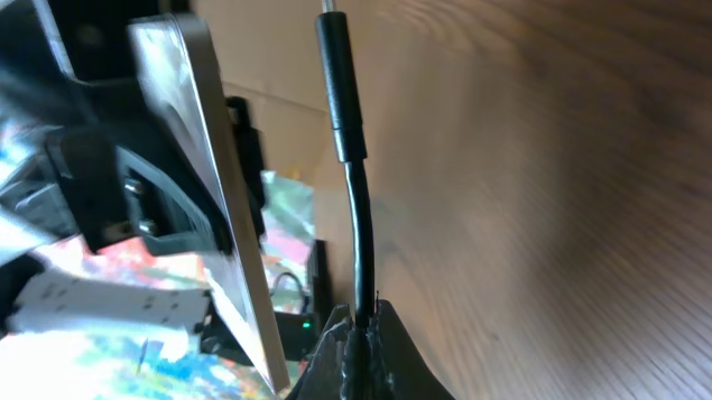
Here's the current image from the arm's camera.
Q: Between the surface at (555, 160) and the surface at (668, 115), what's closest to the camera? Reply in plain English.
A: The surface at (668, 115) is closer.
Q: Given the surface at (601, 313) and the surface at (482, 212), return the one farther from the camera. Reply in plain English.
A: the surface at (482, 212)
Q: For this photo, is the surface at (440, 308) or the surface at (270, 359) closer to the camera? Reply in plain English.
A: That would be the surface at (270, 359).
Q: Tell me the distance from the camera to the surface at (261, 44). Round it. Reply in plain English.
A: It's 84cm away.
